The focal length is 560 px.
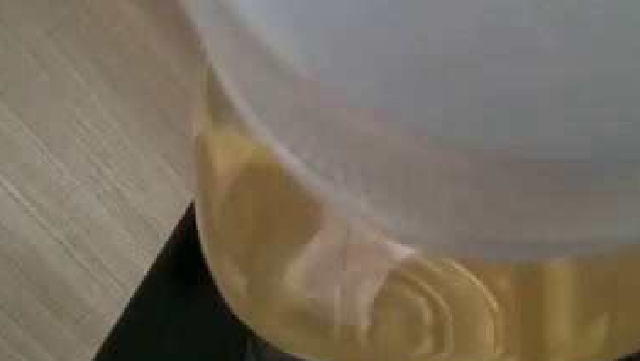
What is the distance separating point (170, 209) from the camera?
1.224 ft

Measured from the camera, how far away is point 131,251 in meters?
0.354

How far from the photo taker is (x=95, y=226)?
344 mm

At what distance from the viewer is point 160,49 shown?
38.4cm

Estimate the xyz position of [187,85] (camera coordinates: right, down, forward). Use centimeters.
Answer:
(-9.2, -6.7, 39.2)

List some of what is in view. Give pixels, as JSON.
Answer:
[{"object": "jar", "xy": [474, 90]}]

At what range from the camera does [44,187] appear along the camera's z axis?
12.98 inches

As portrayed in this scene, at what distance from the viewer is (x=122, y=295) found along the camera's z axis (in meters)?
0.348

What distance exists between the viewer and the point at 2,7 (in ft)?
1.078

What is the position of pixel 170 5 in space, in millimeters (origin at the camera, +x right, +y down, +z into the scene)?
(-104, -123, 392)

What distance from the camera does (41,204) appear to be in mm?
328
